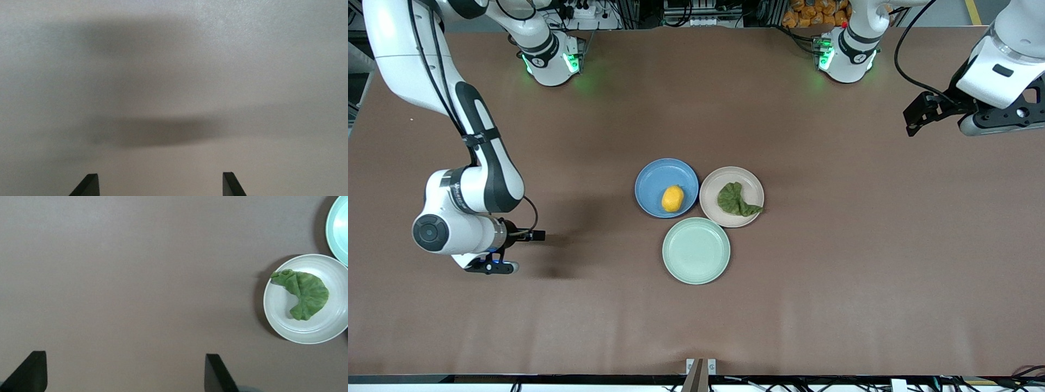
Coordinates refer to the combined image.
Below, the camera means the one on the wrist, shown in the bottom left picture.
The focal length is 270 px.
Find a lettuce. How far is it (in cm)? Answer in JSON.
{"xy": [303, 293], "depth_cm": 57.7}
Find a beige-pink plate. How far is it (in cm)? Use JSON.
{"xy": [329, 329], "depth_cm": 58.5}
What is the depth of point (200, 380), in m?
0.638
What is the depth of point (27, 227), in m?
0.632
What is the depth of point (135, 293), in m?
0.629
